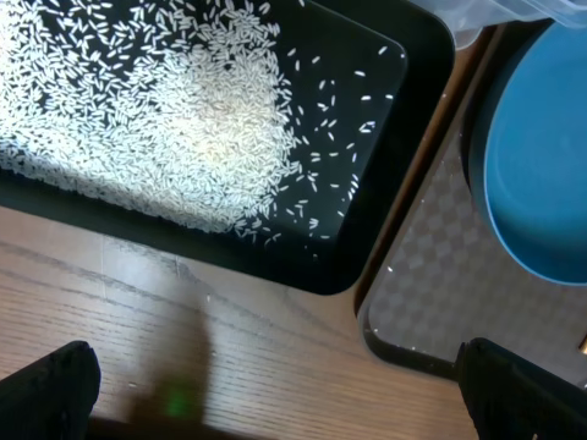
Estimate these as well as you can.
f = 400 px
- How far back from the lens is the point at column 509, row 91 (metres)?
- Somewhere near 0.297 metres.
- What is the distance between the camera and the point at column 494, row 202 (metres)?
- Somewhere near 0.311 metres.
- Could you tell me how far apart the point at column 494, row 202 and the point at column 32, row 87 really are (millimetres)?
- Just about 330 millimetres.
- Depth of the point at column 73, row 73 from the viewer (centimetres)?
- Looks like 23.5 centimetres.
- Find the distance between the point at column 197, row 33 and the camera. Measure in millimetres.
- Close to 244 millimetres.
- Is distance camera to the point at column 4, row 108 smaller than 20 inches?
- yep
